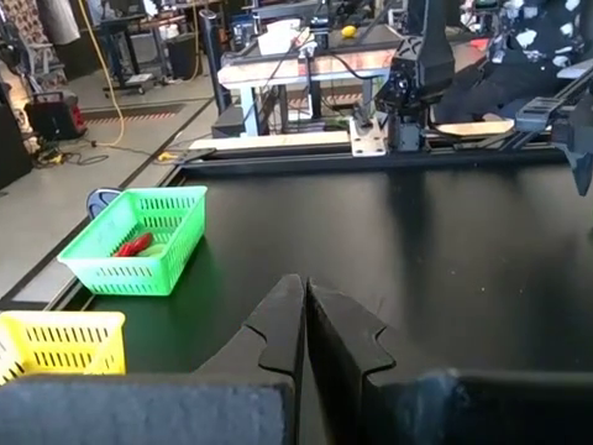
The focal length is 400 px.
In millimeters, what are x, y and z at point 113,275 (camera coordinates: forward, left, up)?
(378, 179, -51)

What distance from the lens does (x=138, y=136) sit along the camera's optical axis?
3.71 m

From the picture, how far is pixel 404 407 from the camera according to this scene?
4.8 centimetres

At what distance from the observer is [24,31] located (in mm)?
3790

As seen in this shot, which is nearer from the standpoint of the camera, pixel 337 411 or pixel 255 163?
pixel 337 411

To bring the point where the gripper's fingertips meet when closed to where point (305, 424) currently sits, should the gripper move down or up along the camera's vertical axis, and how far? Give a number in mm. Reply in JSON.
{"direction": "down", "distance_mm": 117}

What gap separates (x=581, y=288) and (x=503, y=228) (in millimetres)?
106

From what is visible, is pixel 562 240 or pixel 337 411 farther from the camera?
pixel 562 240

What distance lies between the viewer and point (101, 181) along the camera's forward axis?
117.56 inches

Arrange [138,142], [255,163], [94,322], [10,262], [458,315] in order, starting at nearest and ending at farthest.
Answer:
[94,322], [458,315], [255,163], [10,262], [138,142]

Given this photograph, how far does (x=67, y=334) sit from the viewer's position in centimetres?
30.3

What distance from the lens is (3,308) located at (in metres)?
1.75

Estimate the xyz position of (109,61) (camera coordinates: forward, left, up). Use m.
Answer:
(4.689, 2.269, 1.951)

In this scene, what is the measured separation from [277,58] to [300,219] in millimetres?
1263

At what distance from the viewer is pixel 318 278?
0.41 meters

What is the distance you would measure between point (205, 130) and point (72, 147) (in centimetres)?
130.3

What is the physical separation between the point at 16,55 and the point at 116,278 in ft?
14.72

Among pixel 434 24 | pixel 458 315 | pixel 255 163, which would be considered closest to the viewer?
pixel 458 315

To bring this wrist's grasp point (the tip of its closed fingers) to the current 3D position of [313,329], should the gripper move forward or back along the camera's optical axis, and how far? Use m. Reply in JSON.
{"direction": "back", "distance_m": 0.020}

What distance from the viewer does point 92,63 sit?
4743mm

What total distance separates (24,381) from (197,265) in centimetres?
41.8

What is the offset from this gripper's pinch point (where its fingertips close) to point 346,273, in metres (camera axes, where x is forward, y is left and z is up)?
(0.297, -0.046, -0.032)

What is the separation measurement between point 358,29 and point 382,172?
142.9 centimetres

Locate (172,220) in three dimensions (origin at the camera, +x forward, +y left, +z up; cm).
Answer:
(49.9, 15.8, 0.2)

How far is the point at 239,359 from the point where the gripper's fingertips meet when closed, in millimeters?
50

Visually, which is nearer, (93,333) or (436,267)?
(93,333)

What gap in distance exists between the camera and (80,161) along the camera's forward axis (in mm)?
3394
